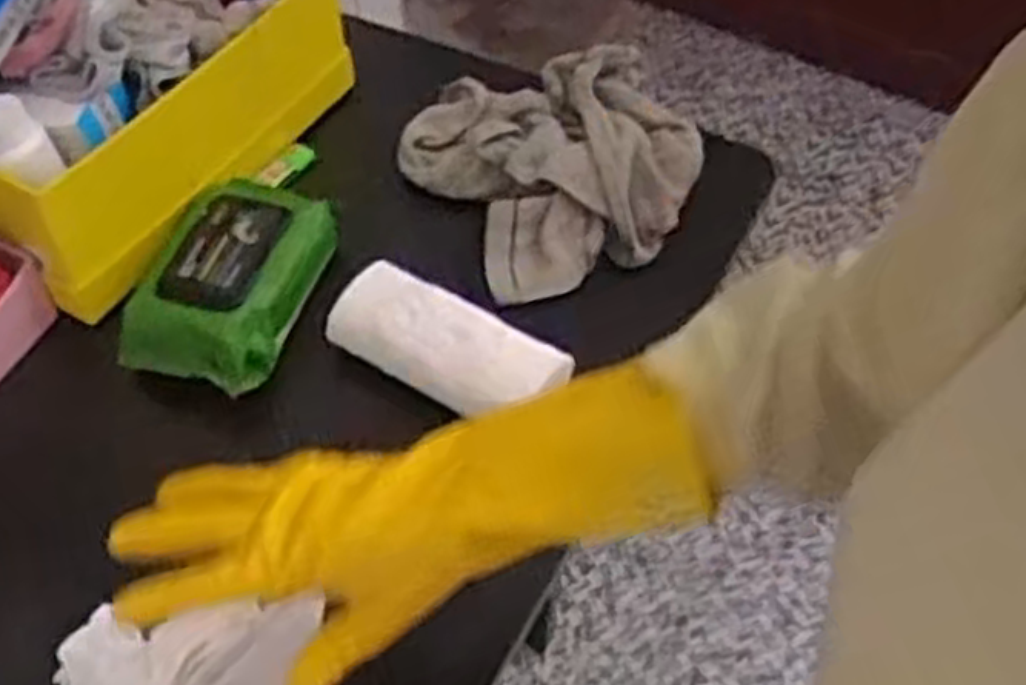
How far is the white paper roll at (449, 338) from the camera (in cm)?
73.3
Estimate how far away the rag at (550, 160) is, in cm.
83.8
